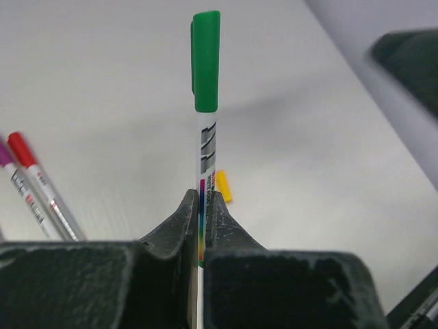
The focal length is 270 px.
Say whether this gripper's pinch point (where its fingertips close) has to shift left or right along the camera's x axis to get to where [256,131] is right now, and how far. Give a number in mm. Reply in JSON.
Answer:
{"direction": "right", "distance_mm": 59}

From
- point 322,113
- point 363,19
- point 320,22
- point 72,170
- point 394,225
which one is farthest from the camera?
point 320,22

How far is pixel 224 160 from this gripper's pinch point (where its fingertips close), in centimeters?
22.1

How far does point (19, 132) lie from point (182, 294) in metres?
0.300

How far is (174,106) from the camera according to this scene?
1.229 ft

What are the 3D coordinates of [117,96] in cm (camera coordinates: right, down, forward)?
(-13.1, -9.1, 34.7)

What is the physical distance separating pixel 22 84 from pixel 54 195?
0.143 m

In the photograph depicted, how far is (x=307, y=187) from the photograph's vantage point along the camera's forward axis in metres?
0.406

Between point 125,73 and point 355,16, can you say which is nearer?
point 125,73

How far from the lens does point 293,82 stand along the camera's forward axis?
50.7 centimetres

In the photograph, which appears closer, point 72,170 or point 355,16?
point 72,170

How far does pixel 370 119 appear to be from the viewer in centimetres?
56.0

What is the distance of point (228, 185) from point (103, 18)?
31.0 cm

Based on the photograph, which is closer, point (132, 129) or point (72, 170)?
point (72, 170)

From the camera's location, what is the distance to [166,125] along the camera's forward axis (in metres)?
0.357

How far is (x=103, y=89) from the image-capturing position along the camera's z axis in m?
0.344

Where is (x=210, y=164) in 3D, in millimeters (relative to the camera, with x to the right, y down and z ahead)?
(-4, -1, 139)

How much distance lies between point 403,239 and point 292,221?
0.221m

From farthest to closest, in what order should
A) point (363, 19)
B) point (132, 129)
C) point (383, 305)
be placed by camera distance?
point (363, 19)
point (383, 305)
point (132, 129)

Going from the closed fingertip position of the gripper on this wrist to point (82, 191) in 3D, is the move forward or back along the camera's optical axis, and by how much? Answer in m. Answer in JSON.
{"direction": "forward", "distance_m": 0.132}

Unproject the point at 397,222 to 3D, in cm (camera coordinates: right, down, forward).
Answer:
(30.7, 9.6, 45.3)

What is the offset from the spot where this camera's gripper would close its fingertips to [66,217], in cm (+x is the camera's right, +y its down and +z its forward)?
(-15.2, 3.2, 11.4)

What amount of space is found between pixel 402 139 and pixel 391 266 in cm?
32.6

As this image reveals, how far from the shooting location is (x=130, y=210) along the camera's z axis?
29.1 cm

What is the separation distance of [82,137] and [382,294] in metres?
0.449

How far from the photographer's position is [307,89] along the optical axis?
0.516m

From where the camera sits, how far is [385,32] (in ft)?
1.900
